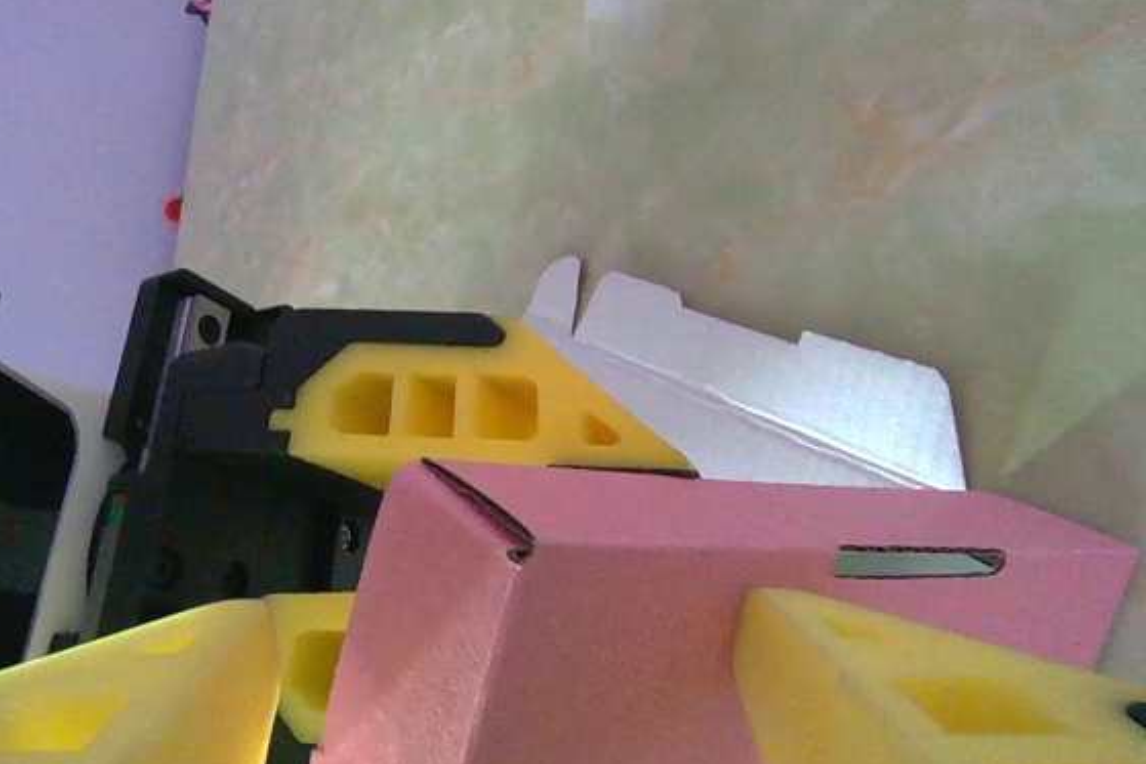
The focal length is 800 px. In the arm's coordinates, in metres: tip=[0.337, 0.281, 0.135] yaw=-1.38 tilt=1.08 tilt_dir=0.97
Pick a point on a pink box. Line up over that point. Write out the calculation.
Pink box: at (538, 656)
Going straight down, the gripper lands at: (977, 569)
Gap right in the picture ~ 0.012 m (measured parallel to the ground, though from here the point appears left of the landing spot)
Gap up in the picture ~ -0.001 m
Picture right, in the arm's axes = (cos(yaw), sin(yaw)) = (cos(-1.38), sin(-1.38)) = (0.190, -0.982)
Picture up, in the arm's axes = (-sin(yaw), cos(yaw)) = (0.982, 0.190)
Move = gap right * picture right + gap up * picture up = 0.012 * (0.190, -0.982) + (-0.001) * (0.982, 0.190) = (0.001, -0.012) m
Target = tip + move = (0.337, 0.281) + (0.001, -0.012) = (0.338, 0.269) m
Distance to move = sqrt(0.001**2 + (-0.012)**2) = 0.012 m
Already lined up (within 0.02 m)? 0.012 < 0.02, so yes
